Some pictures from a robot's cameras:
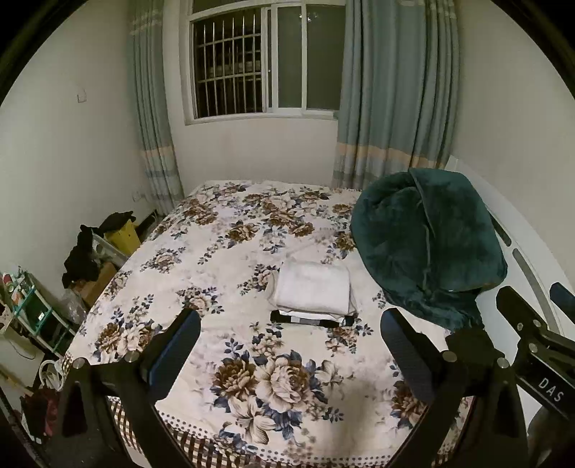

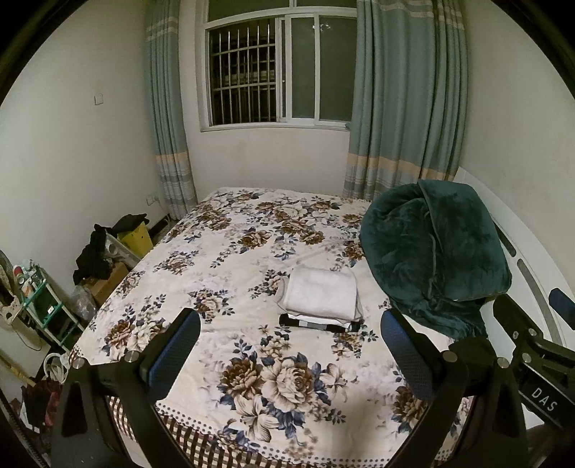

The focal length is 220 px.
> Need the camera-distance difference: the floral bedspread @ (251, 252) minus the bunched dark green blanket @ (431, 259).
26.3cm
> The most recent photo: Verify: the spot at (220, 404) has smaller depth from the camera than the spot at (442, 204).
yes
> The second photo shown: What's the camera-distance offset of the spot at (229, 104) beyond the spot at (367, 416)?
127.3cm
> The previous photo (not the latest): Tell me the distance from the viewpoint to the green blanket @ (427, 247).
80.1cm
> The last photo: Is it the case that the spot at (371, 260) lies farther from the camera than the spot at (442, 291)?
yes
